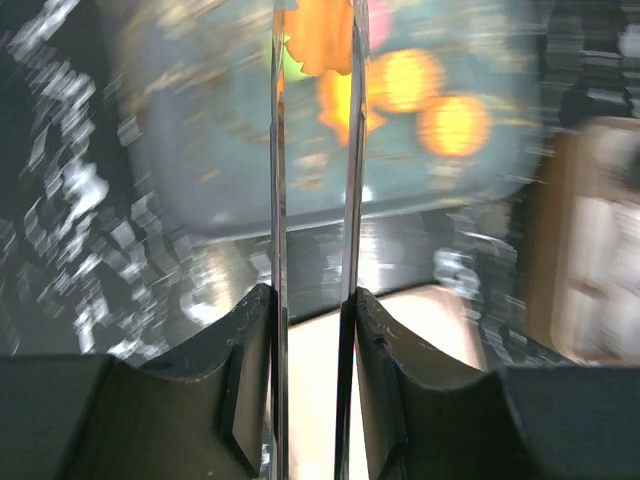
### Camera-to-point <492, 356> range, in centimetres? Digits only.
34.0

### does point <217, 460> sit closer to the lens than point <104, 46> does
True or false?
true

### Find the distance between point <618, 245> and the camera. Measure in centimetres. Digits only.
30.9

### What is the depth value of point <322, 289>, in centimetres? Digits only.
32.8

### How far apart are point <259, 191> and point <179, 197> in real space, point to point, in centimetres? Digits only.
6.4

